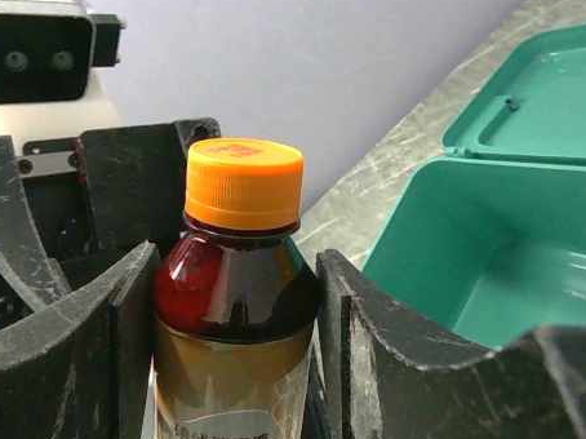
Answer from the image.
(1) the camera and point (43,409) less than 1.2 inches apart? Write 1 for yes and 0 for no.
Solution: 0
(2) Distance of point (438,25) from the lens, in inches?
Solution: 25.6
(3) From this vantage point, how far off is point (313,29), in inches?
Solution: 24.4
